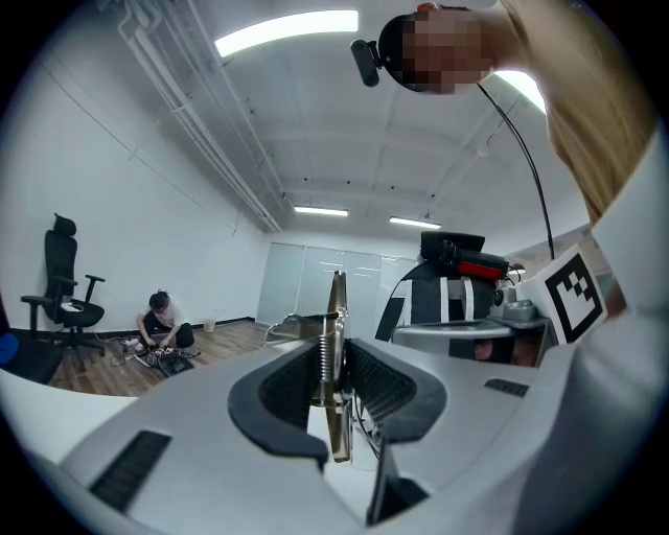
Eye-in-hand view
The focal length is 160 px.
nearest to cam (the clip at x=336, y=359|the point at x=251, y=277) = the clip at x=336, y=359
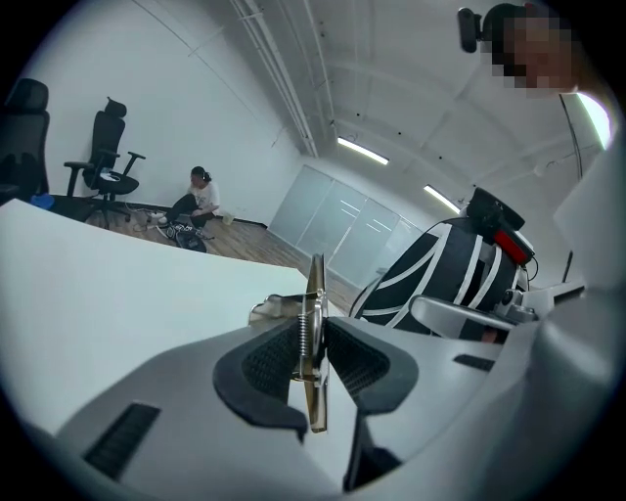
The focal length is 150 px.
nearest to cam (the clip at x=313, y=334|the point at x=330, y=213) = the clip at x=313, y=334
